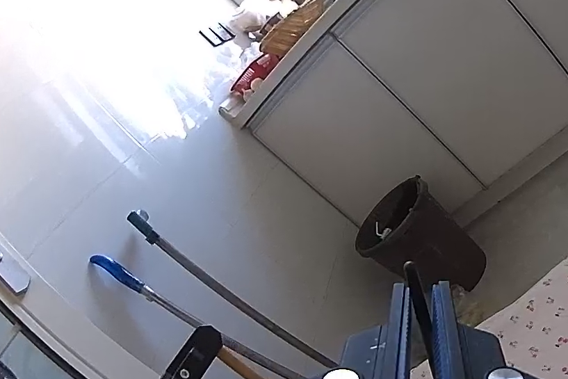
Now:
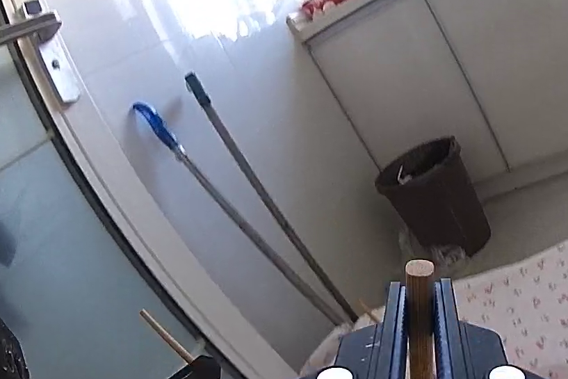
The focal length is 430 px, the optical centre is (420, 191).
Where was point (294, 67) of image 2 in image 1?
[240, 157]
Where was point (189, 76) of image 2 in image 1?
[131, 216]
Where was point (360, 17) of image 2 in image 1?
[289, 84]
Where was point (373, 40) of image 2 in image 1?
[309, 104]
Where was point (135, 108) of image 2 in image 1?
[92, 262]
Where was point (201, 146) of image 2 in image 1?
[166, 279]
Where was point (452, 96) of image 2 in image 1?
[405, 134]
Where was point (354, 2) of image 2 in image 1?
[279, 71]
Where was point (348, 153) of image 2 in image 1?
[322, 222]
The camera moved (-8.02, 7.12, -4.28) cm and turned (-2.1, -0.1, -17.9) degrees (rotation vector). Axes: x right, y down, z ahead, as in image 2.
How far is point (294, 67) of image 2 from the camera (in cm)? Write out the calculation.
Match in image 1: (240, 157)
Lens distortion: too large to triangulate
Estimated depth ≈ 117.7 cm
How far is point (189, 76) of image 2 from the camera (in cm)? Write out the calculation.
Match in image 1: (131, 216)
Lens distortion: too large to triangulate
Estimated depth ≈ 67.8 cm
